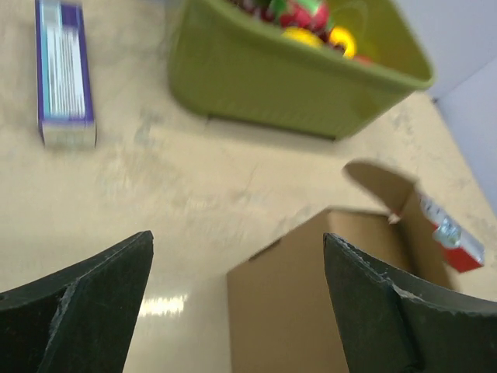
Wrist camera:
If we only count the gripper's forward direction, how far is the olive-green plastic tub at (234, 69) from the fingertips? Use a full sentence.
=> The remaining forward travel before the fingers are even with the olive-green plastic tub at (234, 69) is 246mm.
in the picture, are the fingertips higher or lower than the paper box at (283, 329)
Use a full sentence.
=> The fingertips are higher in the picture.
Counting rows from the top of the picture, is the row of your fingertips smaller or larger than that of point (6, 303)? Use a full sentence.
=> The row number is smaller for the fingertips.
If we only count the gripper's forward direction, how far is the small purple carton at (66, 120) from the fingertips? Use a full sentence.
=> The remaining forward travel before the fingers are even with the small purple carton at (66, 120) is 167mm.
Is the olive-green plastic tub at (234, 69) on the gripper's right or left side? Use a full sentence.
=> The side of the gripper that the olive-green plastic tub at (234, 69) is on is the left.
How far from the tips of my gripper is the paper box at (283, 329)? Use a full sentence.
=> Measured at the fingertips, my distance to the paper box at (283, 329) is 113mm.
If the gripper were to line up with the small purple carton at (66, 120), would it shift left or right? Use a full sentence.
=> With respect to the fingers, the small purple carton at (66, 120) is located on the left.
